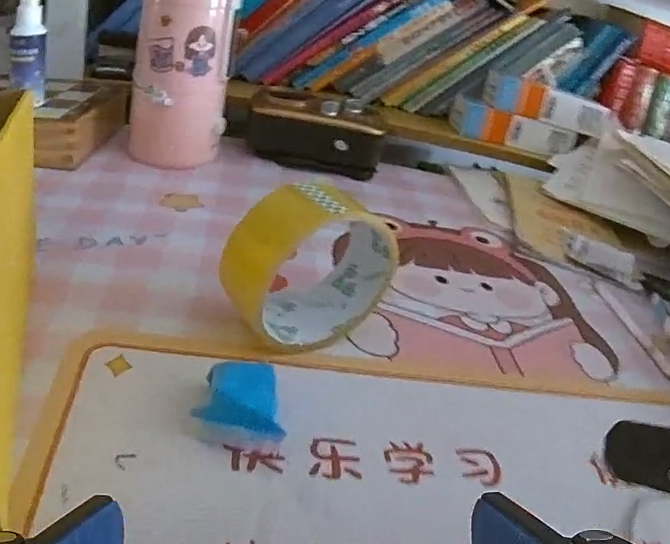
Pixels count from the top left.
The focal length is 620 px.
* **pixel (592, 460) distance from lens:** 31.3 cm
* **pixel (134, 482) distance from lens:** 24.0 cm
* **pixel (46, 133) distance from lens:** 48.6 cm
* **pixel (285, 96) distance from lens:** 59.9 cm
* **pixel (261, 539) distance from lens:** 23.0 cm
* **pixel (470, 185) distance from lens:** 64.7 cm
